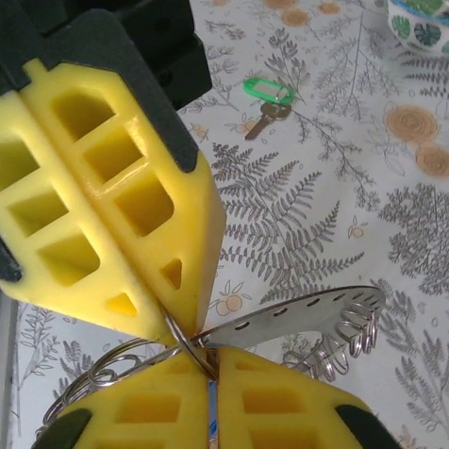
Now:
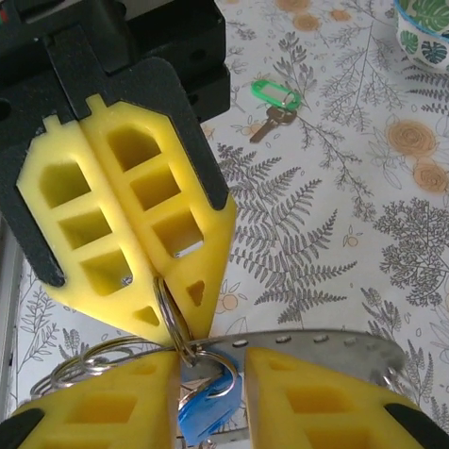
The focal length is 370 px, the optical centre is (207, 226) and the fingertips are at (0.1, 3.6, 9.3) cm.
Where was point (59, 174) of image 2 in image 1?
[3, 153]
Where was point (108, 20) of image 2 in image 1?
out of view
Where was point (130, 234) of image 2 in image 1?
[90, 211]
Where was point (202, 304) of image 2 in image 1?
[182, 286]
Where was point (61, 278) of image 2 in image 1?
[17, 271]
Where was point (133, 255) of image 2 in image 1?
[96, 234]
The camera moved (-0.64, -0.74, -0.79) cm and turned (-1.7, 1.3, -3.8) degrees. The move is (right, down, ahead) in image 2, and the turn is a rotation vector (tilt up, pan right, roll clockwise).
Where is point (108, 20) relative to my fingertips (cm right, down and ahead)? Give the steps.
Same point in image 1: out of view, so can't triangulate
Depth ≈ 8.6 cm
Right of the camera = (x - centre x) × depth / focal length = (108 - 207) × 8.6 / 370 = -2.3 cm
Down from the camera = (y - centre y) × depth / focal length = (20 - 226) × 8.6 / 370 = -4.8 cm
Offset = (right, down, depth) - fingertips = (-2.3, -4.8, 8.6) - (0.1, 3.6, 9.3) = (-2.4, -8.4, -0.7) cm
Is that point where the fingertips would close? no
